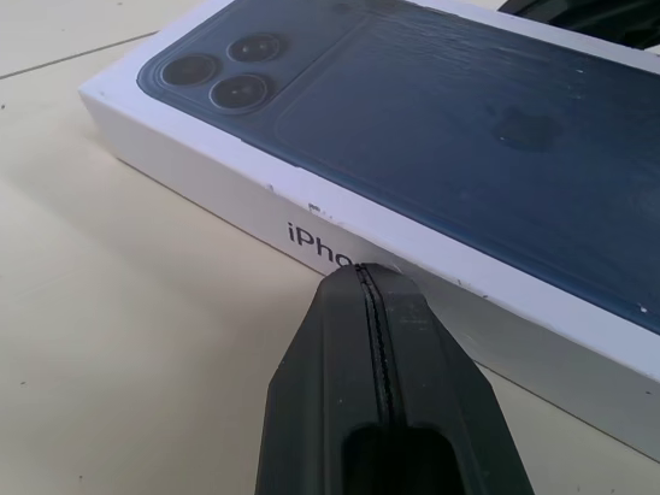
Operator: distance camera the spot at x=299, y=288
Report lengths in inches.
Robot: 4.7 inches
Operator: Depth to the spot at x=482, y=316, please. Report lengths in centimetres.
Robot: 8.6 centimetres
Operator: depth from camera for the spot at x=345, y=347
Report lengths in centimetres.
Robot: 6.6 centimetres
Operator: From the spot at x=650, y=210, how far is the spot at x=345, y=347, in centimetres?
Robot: 7.0 centimetres
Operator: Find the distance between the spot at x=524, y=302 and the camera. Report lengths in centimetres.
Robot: 8.0 centimetres
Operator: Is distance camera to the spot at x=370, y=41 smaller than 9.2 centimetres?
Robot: no
